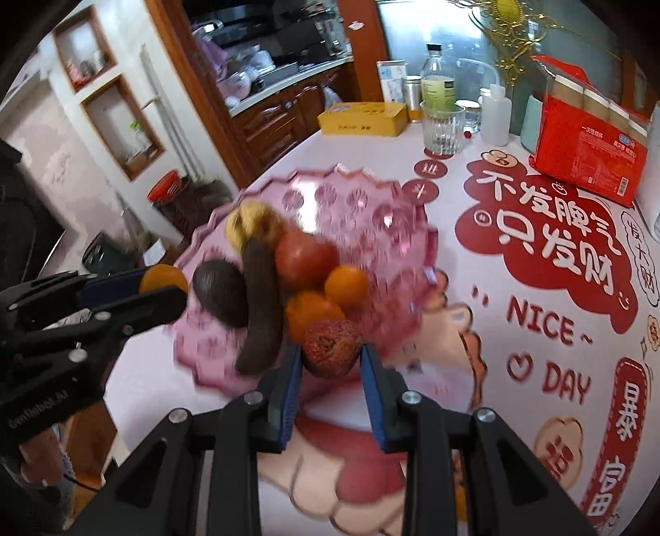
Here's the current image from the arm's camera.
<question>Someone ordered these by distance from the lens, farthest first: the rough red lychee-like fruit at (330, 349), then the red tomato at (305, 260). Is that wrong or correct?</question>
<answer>wrong</answer>
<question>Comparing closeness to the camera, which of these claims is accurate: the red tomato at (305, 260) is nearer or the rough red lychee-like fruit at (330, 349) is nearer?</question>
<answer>the rough red lychee-like fruit is nearer</answer>
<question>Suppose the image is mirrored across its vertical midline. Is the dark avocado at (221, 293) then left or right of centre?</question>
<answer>right</answer>
